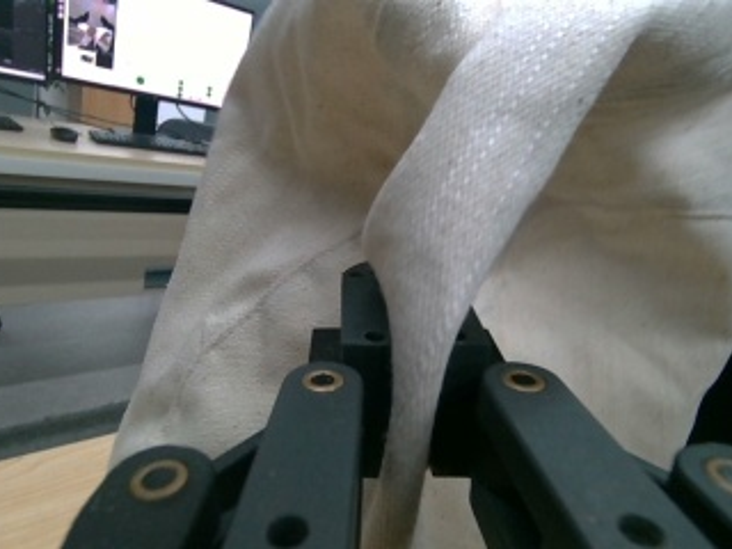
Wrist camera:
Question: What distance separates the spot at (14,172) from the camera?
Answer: 1.07 meters

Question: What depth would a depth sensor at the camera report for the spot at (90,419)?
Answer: 1.33 meters

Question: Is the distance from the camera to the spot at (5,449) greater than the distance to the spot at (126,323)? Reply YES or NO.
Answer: NO

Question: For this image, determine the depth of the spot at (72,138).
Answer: 1.30 meters

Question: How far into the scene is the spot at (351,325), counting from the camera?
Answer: 0.09 meters

